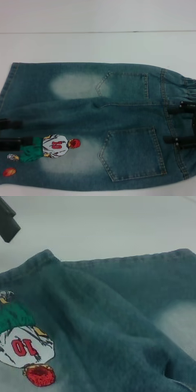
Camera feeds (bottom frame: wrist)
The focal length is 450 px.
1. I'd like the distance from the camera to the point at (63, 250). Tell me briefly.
Looks like 61.0 cm.
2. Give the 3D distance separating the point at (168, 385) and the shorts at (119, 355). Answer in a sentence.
I get 5.3 cm.
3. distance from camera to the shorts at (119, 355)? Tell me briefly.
38.5 cm.
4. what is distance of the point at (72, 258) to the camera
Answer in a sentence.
I'd estimate 58.9 cm.
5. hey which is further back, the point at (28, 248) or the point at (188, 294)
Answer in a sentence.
The more distant is the point at (28, 248).
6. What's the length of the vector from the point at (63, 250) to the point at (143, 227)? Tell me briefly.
Close to 14.7 cm.
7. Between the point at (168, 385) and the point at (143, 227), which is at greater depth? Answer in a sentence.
The point at (143, 227) sits farther back.
